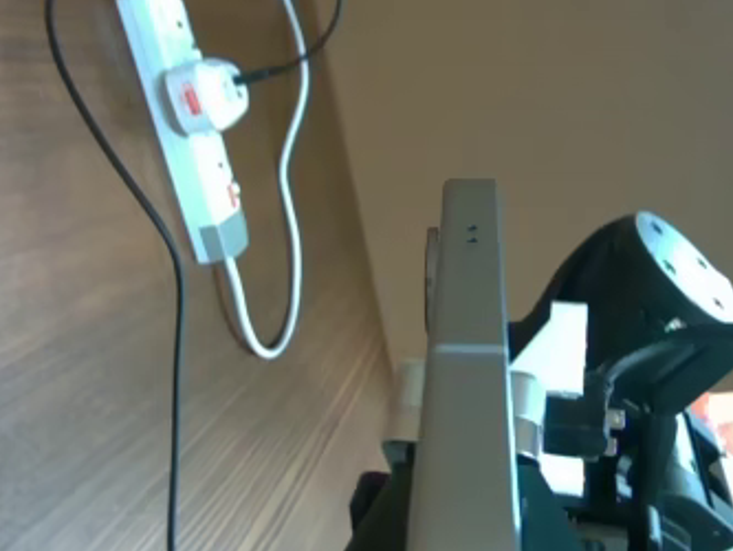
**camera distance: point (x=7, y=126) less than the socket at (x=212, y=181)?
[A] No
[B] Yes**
B

